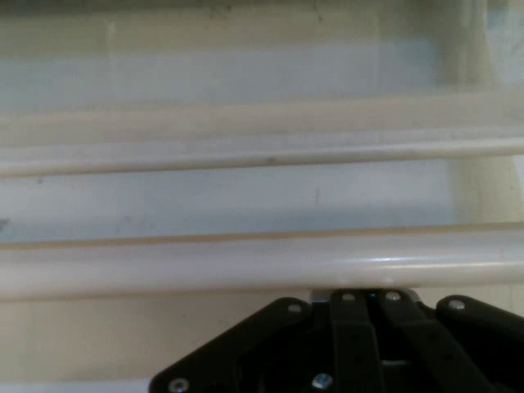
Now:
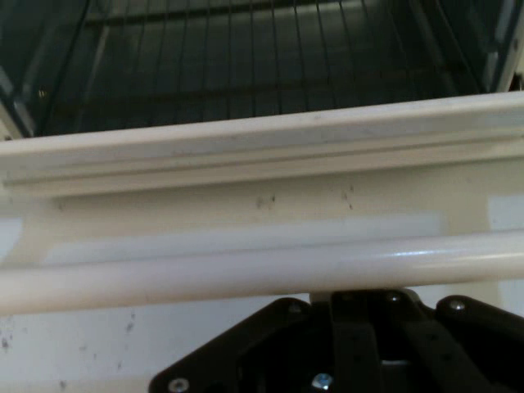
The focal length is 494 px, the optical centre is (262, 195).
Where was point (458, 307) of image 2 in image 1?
on the gripper
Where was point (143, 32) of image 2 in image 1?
out of view
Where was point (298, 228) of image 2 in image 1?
[257, 41]
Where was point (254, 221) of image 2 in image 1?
[205, 32]
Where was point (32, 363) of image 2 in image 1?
out of view
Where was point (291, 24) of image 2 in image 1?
out of view
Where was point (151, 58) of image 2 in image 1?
out of view
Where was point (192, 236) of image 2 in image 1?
[132, 46]
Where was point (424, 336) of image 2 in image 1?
on the gripper
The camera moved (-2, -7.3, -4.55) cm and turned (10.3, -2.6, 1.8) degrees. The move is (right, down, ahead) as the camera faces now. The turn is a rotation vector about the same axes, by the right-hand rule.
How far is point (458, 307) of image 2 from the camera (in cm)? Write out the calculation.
In image 1: it moves with the camera, so can't triangulate
Depth ≈ 13.2 cm
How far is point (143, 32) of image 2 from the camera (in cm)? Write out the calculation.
In image 1: out of view, so can't triangulate
Depth ≈ 60.7 cm
